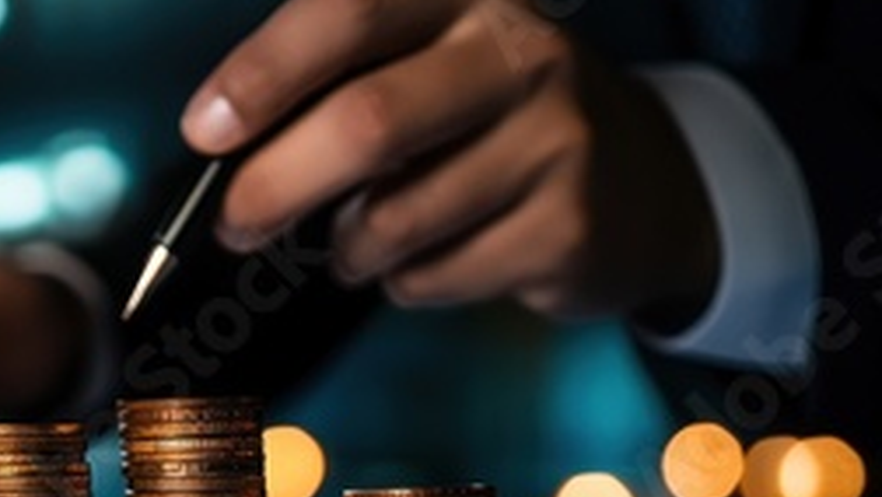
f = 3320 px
Give me the range from the camera to the white shirt cuff at (747, 229).

88.5cm

The white shirt cuff at (747, 229) is how far from the black pen at (225, 166)?

17.8cm

